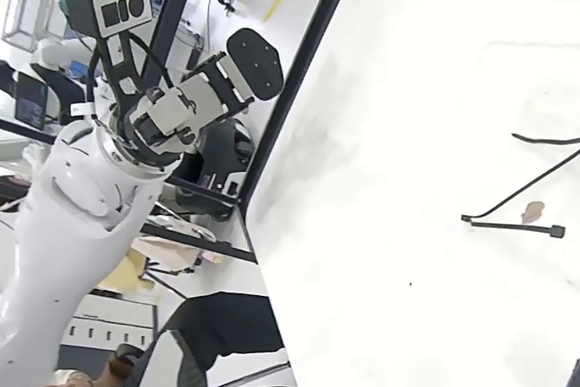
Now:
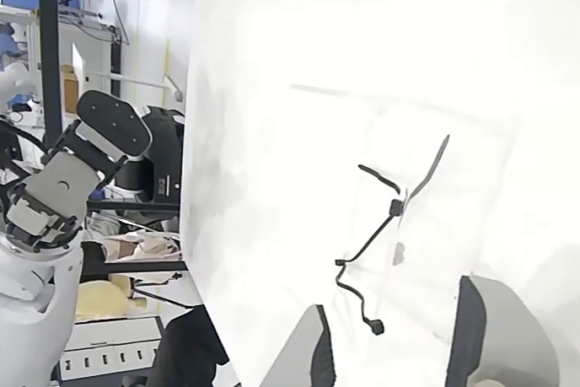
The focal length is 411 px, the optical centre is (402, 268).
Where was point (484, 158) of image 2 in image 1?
out of view
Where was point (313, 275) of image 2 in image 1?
[422, 230]
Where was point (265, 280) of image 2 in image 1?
[354, 238]
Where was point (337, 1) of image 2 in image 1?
[513, 2]
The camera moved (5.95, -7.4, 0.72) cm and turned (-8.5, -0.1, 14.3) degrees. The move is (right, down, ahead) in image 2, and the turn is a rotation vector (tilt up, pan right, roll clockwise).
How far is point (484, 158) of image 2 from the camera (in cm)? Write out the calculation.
Match in image 1: out of view, so can't triangulate
Depth ≈ 15.6 cm
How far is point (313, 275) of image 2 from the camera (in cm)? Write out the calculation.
Match in image 1: (422, 230)
Lens distortion: small
Corrected for the turn = (422, 230) rotated by (8.5, 0.1, -14.3) degrees = (405, 164)
Disparity in y = 164 − 275 = -111 px
Pixels from centre = 164 − 268 = -104 px
Depth = (focal length × move down − pixels from centre × move ahead) ÷ disparity = (411 × (-7.4) − (-104) × 0.72) ÷ (-111) = (-3041.4 − (-74.88)) ÷ (-111) = -2966.52 ÷ (-111) = 26.7 cm
